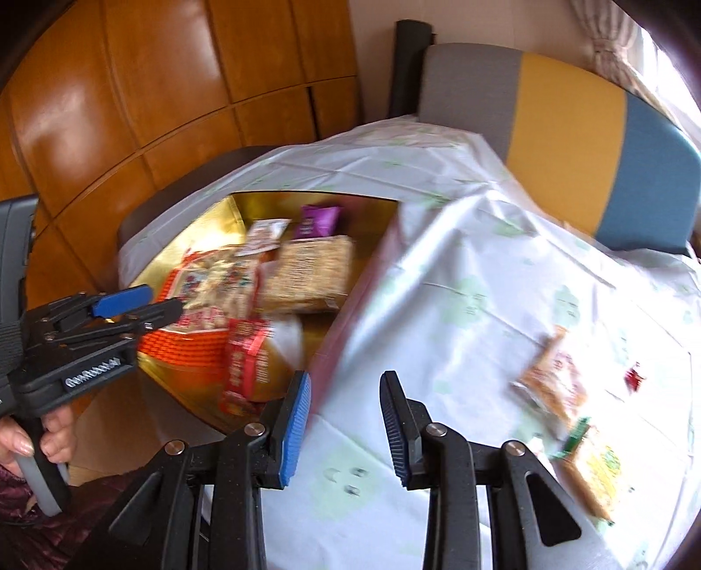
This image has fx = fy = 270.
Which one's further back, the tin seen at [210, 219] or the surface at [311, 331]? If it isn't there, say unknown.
the tin seen at [210, 219]
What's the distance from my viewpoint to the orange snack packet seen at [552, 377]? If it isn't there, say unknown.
16.7cm
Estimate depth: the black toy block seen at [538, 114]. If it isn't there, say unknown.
unknown
